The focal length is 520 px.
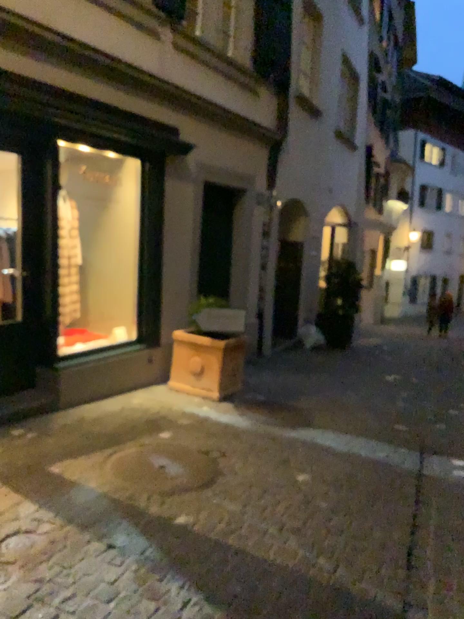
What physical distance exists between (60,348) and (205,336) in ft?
4.38

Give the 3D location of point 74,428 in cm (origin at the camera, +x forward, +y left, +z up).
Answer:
(375, 113, -91)

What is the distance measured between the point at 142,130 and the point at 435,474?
353 centimetres

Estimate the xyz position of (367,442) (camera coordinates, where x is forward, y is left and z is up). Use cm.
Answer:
(402, -105, -108)

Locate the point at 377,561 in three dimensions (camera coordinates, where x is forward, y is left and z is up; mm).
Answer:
(2389, -672, -1189)

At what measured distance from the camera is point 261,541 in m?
2.45

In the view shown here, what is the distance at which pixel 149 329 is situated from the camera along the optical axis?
4.98 m

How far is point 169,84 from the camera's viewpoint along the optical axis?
4746mm

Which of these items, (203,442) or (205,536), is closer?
(205,536)

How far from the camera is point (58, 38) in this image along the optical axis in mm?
3746

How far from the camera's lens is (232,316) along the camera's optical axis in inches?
195

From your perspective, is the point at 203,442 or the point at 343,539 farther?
the point at 203,442

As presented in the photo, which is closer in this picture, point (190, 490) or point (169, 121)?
point (190, 490)

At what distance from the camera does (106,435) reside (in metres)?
3.67

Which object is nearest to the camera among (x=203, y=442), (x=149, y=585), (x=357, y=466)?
(x=149, y=585)

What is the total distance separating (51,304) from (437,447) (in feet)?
10.6

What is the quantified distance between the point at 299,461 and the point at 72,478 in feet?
4.83

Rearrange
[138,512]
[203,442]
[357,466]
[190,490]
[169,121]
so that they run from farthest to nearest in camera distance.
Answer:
[169,121] > [203,442] > [357,466] > [190,490] > [138,512]

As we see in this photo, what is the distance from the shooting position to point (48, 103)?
12.1 ft

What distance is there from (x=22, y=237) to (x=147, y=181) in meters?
1.24

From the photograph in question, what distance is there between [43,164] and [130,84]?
106cm

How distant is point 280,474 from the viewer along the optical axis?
3.25 meters

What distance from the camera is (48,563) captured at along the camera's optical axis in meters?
2.14
